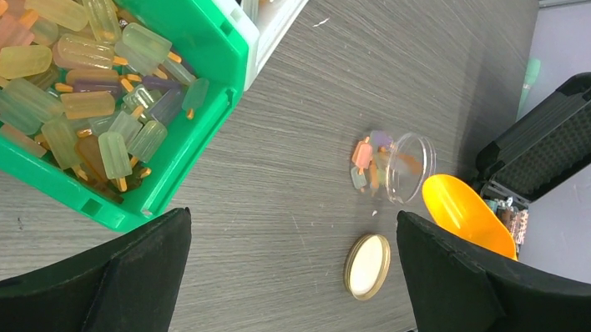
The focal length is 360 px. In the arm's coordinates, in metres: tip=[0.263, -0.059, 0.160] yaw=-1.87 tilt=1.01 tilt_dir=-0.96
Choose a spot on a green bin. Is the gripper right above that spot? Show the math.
Green bin: pixel (220, 26)
Where the gripper would land: (174, 181)
Gap right in the image ~ 0.011 m
Gap up in the image ~ 0.087 m
Image right, in the arm's axes = (cos(yaw), sin(yaw)) = (cos(-1.87), sin(-1.87)) = (-0.295, -0.956)
Image up, in the arm's axes = (-sin(yaw), cos(yaw)) = (0.956, -0.295)
Move = gap right * image right + gap up * image up = 0.011 * (-0.295, -0.956) + 0.087 * (0.956, -0.295) = (0.080, -0.036) m
Target = tip + move = (0.263, -0.059) + (0.080, -0.036) = (0.343, -0.095) m
Length of the move = sqrt(0.080**2 + (-0.036)**2) = 0.088 m
Lined up (within 0.02 m)? 0.088 >= 0.02, so no
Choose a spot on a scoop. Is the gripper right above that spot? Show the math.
Scoop: pixel (467, 214)
Where the gripper would land: (174, 181)
Gap right in the image ~ 0.304 m
Gap up in the image ~ -0.066 m
Image right, in the arm's axes = (cos(yaw), sin(yaw)) = (cos(-1.87), sin(-1.87)) = (-0.295, -0.956)
Image up, in the arm's axes = (-sin(yaw), cos(yaw)) = (0.956, -0.295)
Move = gap right * image right + gap up * image up = 0.304 * (-0.295, -0.956) + (-0.066) * (0.956, -0.295) = (-0.153, -0.271) m
Target = tip + move = (0.263, -0.059) + (-0.153, -0.271) = (0.110, -0.330) m
Length of the move = sqrt((-0.153)**2 + (-0.271)**2) = 0.311 m
Lined up (within 0.02 m)? 0.311 >= 0.02, so no
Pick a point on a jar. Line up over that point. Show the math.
Jar: pixel (391, 164)
Where the gripper would land: (174, 181)
Gap right in the image ~ 0.275 m
Gap up in the image ~ -0.015 m, ignoring height (the point only appears above the landing spot because of the viewpoint)
Image right, in the arm's axes = (cos(yaw), sin(yaw)) = (cos(-1.87), sin(-1.87)) = (-0.295, -0.956)
Image up, in the arm's axes = (-sin(yaw), cos(yaw)) = (0.956, -0.295)
Move = gap right * image right + gap up * image up = 0.275 * (-0.295, -0.956) + (-0.015) * (0.956, -0.295) = (-0.095, -0.258) m
Target = tip + move = (0.263, -0.059) + (-0.095, -0.258) = (0.168, -0.317) m
Length of the move = sqrt((-0.095)**2 + (-0.258)**2) = 0.275 m
Lined up before moving (within 0.02 m)? 0.275 >= 0.02, so no
